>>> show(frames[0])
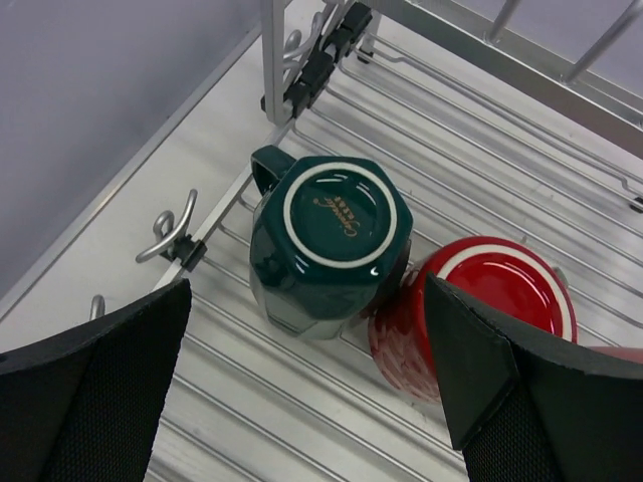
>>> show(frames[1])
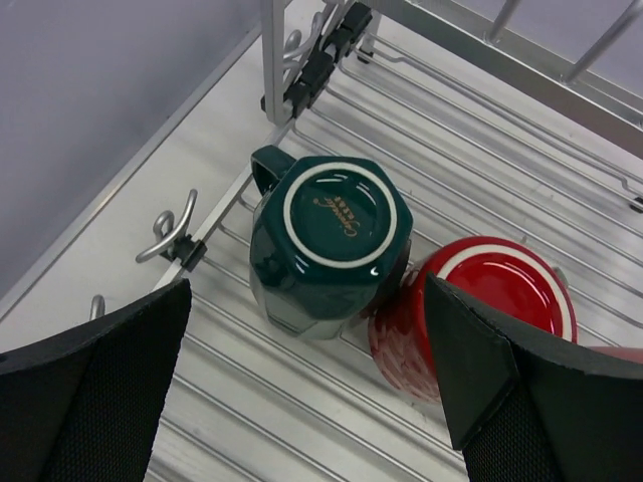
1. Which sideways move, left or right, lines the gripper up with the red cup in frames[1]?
right
